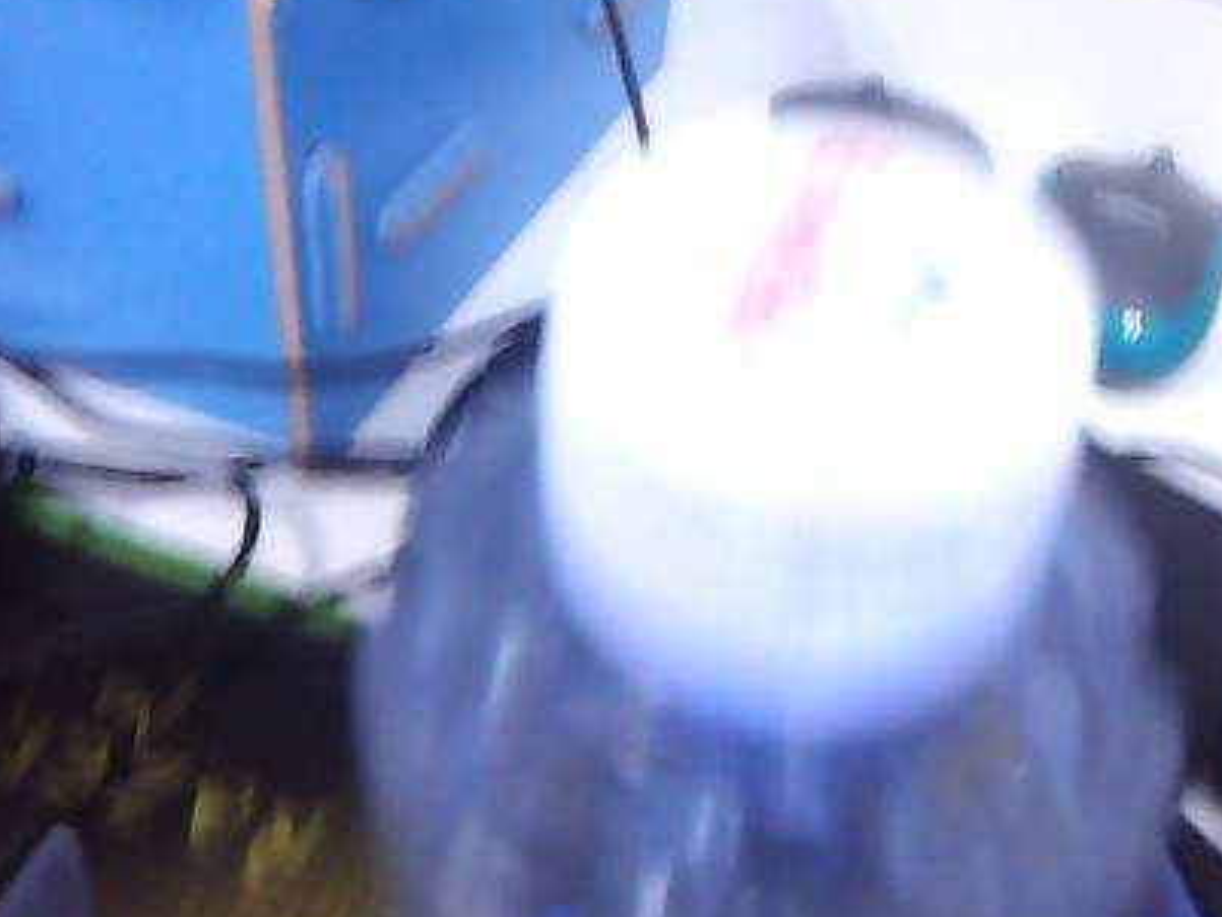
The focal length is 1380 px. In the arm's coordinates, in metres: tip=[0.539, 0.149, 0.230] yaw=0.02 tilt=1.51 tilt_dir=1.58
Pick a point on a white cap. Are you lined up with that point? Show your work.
White cap: pixel (815, 397)
Spot straight below the gripper: (604, 806)
Gap right in the picture ≈ 0.009 m
Gap up in the picture ≈ 0.000 m
Picture right, in the arm's axes = (cos(yaw), sin(yaw)) = (cos(0.02), sin(0.02)) = (1.000, 0.020)
Picture up, in the arm's axes = (-sin(yaw), cos(yaw)) = (-0.020, 1.000)
Move = gap right × picture right + gap up × picture up = 0.009 × (1.000, 0.020) + 0.000 × (-0.020, 1.000) = (0.009, 0.000) m
New position = tip + move = (0.539, 0.149) + (0.009, 0.000) = (0.548, 0.149) m
Distance to move = √(0.009² + 0.000²) = 0.009 m
Lined up (within 0.02 m)? 0.009 < 0.02, so yes
